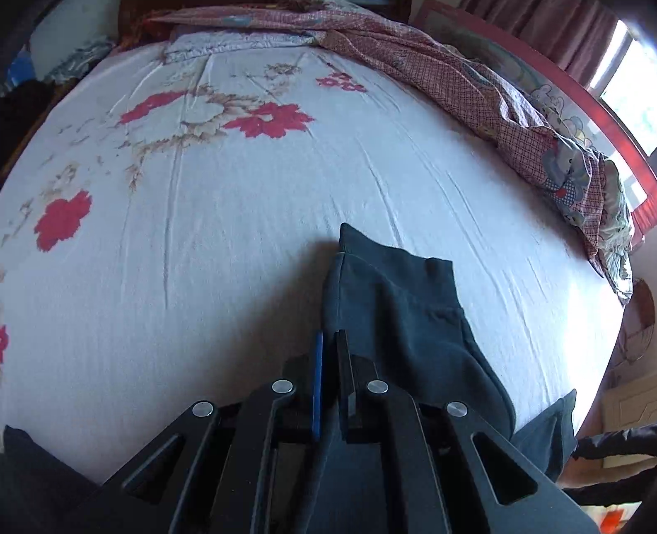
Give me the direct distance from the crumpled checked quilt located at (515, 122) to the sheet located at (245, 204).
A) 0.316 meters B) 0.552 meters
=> B
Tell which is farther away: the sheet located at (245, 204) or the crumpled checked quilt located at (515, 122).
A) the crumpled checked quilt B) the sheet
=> A
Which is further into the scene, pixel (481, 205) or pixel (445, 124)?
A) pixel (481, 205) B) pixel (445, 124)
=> B
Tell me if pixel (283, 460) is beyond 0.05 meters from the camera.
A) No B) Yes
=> B
